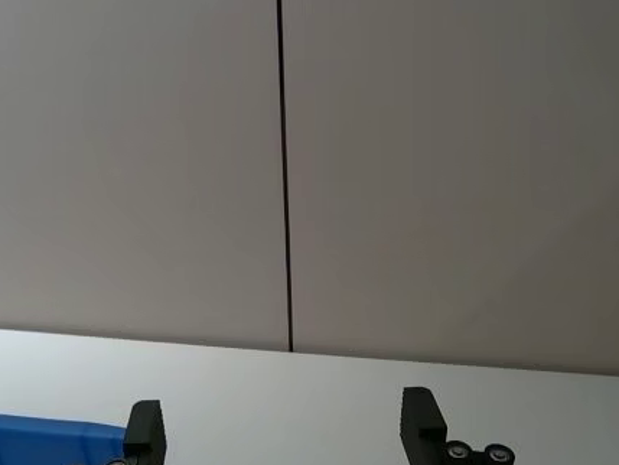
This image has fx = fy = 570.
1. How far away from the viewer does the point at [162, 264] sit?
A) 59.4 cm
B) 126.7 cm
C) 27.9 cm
A) 59.4 cm
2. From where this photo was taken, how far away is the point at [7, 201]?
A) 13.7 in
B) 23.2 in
B) 23.2 in
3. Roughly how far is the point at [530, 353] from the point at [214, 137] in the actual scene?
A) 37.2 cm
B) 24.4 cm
A) 37.2 cm
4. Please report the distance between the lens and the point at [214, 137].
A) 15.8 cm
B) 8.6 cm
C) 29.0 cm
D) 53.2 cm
D) 53.2 cm
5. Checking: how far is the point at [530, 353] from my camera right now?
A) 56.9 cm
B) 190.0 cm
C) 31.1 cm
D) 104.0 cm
A) 56.9 cm
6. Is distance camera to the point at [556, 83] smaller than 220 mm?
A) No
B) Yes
A) No
